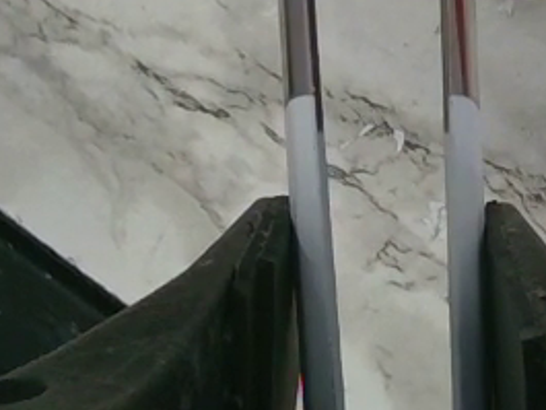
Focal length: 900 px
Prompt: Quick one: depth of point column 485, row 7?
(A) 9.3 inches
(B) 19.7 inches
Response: A

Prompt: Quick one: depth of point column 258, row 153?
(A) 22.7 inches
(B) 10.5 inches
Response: B

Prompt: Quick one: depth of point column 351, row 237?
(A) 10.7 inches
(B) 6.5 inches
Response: A

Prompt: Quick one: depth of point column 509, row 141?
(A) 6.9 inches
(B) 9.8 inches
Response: B

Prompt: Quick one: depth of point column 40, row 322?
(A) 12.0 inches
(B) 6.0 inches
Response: A

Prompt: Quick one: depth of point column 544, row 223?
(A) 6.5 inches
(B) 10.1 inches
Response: B

